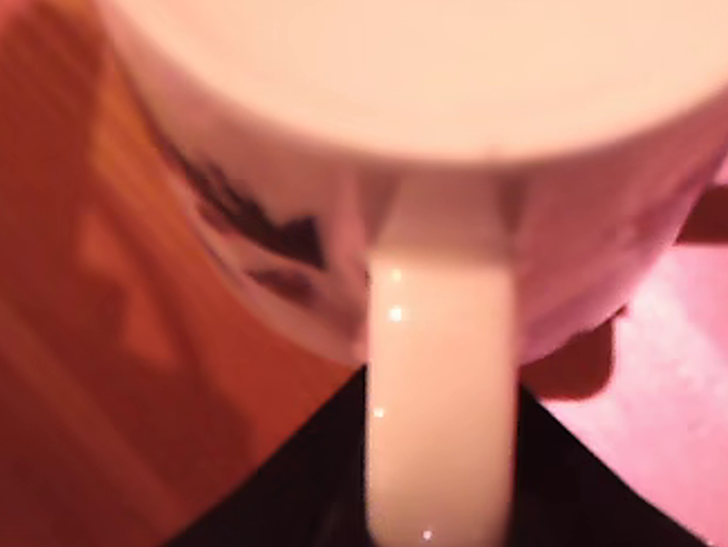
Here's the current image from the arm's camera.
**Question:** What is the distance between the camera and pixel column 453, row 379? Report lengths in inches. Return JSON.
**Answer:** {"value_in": 3.6}

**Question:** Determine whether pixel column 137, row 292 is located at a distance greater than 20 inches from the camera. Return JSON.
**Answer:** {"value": false}

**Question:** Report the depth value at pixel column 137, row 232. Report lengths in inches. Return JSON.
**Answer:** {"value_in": 7.3}

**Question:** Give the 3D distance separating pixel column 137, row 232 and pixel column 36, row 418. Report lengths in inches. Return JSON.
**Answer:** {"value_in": 1.6}

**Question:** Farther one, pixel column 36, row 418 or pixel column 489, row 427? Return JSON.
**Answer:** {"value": "pixel column 36, row 418"}

